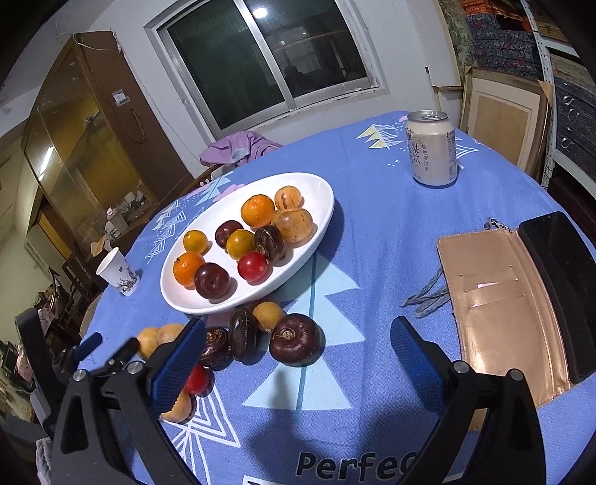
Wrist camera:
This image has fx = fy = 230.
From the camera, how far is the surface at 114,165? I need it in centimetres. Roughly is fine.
Approximately 94cm.
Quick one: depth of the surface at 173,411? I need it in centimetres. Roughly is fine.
Roughly 14cm from the viewpoint.
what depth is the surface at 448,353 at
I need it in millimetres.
Roughly 125mm.
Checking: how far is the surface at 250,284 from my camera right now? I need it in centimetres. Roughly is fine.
24cm, roughly.
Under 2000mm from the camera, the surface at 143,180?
yes
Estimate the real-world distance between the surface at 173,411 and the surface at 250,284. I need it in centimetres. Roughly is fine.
16cm
